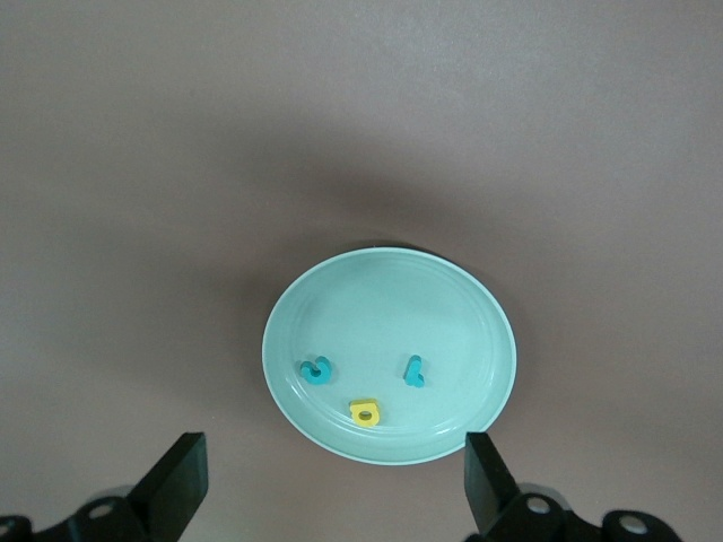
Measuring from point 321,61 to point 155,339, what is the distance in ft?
0.88

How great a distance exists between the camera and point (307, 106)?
0.30m

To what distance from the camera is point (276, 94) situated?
29.8 centimetres

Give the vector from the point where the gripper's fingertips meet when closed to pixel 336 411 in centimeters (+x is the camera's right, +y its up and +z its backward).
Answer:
(-1.5, -5.7, -22.1)

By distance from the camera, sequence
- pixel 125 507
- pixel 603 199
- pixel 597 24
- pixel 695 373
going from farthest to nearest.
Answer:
pixel 695 373
pixel 603 199
pixel 597 24
pixel 125 507

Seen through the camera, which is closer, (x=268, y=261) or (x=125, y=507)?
(x=125, y=507)

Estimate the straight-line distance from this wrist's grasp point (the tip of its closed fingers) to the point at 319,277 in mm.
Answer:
176

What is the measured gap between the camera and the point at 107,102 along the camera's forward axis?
30.8 centimetres

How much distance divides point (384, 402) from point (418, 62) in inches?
10.58

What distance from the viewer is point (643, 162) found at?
29.6 cm

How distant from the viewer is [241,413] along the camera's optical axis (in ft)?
1.32

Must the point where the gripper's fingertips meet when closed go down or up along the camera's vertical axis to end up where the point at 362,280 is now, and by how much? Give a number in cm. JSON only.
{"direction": "up", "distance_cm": 5.9}

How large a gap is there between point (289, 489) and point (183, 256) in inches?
10.01

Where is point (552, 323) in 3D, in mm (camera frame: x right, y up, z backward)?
(149, -38, -346)

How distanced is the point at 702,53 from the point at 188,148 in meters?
0.34

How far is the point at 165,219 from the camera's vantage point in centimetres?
33.8

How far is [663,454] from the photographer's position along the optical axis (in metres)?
0.39

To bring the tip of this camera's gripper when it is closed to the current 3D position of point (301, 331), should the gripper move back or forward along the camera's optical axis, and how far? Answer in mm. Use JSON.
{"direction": "forward", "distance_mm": 195}

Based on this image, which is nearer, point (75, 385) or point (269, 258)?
point (269, 258)

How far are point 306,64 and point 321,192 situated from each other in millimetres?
85

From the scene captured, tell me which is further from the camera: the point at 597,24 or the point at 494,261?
the point at 494,261

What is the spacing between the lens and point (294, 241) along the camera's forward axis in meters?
0.34

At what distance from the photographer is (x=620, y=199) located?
0.31 m

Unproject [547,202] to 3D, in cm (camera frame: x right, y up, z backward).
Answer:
(13.0, 5.2, -31.1)

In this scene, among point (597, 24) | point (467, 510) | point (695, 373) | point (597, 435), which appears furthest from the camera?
point (467, 510)

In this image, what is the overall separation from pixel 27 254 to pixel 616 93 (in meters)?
0.46

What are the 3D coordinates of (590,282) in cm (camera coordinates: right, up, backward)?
(17.1, -0.5, -33.1)
